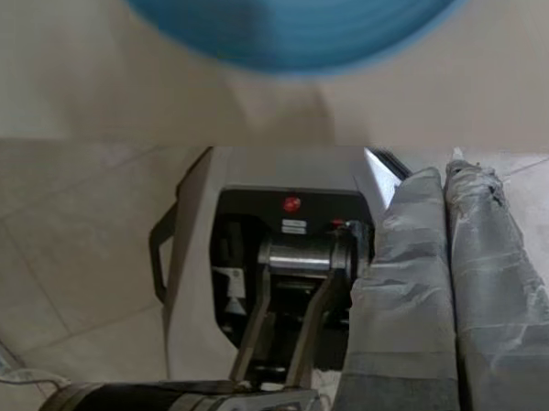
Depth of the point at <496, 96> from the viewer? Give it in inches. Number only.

9.9

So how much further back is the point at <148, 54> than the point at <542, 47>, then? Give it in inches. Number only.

2.4

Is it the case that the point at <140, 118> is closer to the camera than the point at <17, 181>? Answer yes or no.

yes

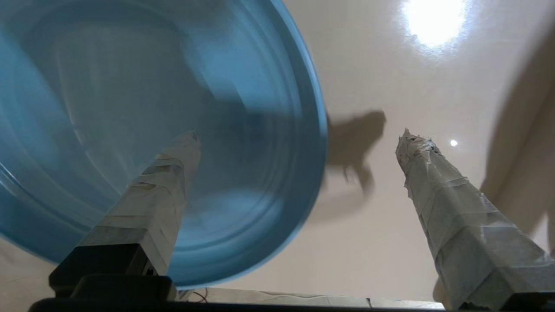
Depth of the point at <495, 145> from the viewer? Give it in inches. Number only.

5.4

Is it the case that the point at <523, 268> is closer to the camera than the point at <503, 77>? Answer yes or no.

yes

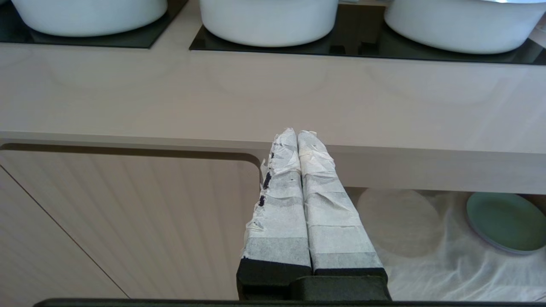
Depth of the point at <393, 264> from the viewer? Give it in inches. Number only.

28.0

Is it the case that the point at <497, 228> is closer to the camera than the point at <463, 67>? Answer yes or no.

no

